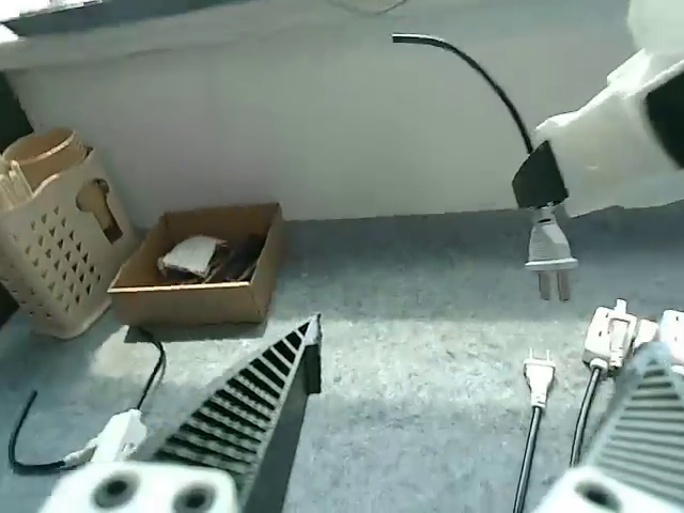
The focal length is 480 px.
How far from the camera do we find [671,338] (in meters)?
0.367

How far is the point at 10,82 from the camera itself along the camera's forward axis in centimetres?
54.9

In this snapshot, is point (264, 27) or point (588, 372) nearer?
point (588, 372)

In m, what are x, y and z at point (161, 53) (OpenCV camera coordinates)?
(-0.188, -0.213, 0.508)

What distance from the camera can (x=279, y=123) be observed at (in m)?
0.542

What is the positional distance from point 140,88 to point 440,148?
0.338 metres

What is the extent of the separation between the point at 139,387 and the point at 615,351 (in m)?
0.394

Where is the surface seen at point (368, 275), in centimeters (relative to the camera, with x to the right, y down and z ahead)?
(2.8, 1.9, 51.0)

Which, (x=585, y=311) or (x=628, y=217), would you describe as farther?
(x=628, y=217)

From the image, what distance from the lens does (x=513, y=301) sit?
447 mm

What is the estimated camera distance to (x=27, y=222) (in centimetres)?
44.7

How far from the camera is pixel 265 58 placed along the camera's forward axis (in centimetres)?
49.9

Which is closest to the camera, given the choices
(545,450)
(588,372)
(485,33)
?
(545,450)

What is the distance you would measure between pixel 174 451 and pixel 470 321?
0.380 metres

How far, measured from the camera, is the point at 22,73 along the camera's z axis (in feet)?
1.768

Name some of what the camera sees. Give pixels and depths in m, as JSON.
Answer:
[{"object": "black lead", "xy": [160, 370], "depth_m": 0.446}, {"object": "cream perforated basket", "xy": [53, 246], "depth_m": 0.476}, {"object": "white outlet socket", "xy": [611, 335], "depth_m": 0.369}, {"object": "loose white plug", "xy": [537, 376], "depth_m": 0.369}, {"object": "cardboard box", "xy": [204, 268], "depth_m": 0.524}]

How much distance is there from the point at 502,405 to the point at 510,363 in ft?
0.135

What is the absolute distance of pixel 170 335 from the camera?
19.04 inches
